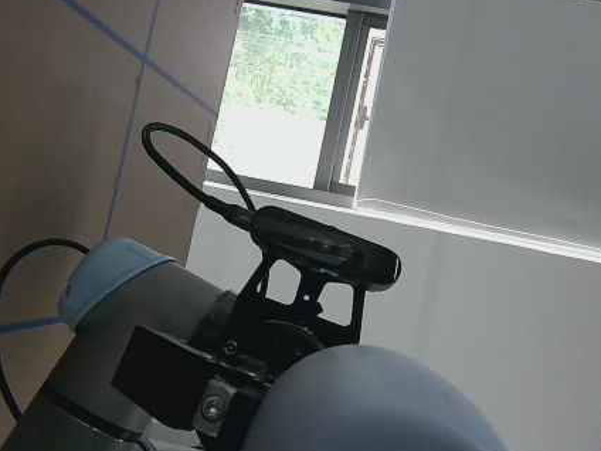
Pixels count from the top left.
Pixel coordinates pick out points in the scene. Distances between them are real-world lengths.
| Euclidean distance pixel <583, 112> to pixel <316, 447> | 248.1 cm |
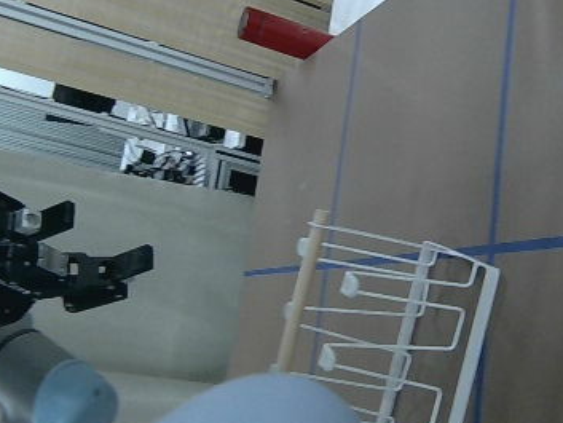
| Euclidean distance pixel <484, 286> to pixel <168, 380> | 135.8 cm |
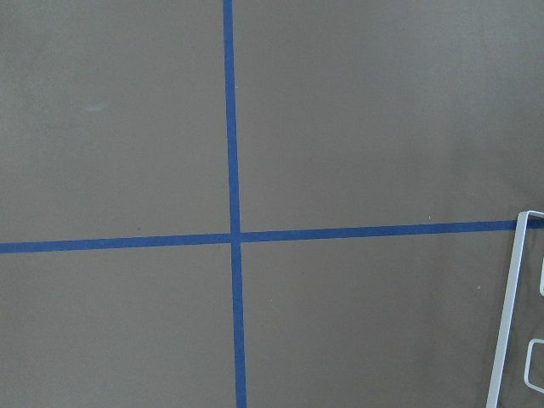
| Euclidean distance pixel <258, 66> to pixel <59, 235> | 26.9 cm |
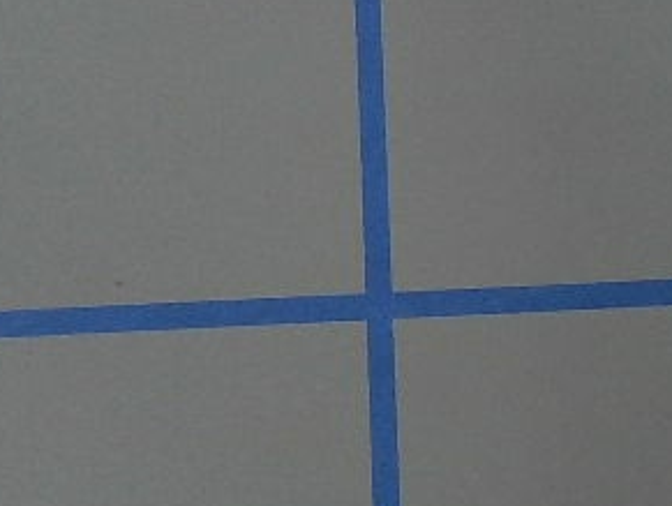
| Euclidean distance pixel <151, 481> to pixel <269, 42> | 17.0 cm |
